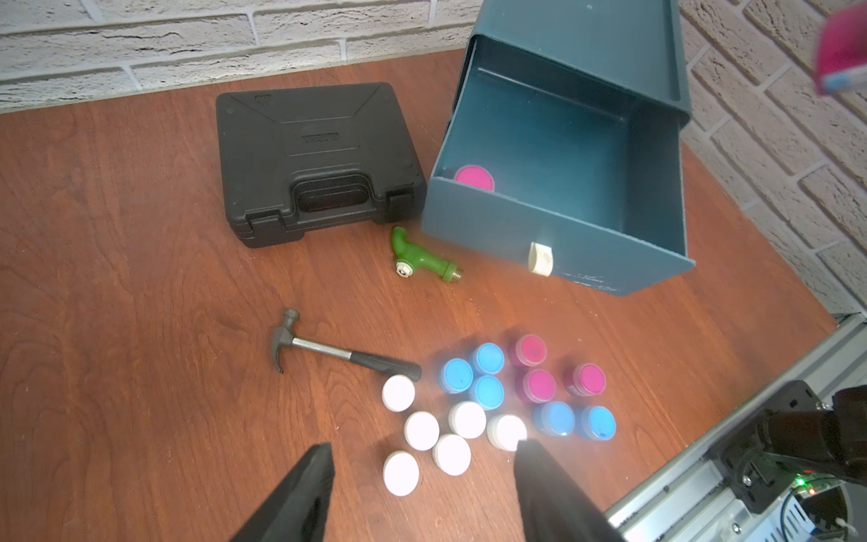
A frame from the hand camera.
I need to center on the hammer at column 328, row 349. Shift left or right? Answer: left
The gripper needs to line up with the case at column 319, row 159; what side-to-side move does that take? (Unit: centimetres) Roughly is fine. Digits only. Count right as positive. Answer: -13
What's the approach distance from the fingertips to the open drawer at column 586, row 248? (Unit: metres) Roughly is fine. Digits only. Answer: 0.13
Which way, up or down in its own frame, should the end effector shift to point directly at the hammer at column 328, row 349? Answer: down
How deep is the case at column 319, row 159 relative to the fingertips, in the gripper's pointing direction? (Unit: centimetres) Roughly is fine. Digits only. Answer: 33
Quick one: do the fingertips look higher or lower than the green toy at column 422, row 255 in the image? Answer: lower
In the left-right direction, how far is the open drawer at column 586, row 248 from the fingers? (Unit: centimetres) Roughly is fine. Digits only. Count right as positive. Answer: +11
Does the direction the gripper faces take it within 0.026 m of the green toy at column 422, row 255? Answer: no
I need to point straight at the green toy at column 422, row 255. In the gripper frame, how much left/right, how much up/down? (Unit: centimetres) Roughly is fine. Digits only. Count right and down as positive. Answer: -1, +6
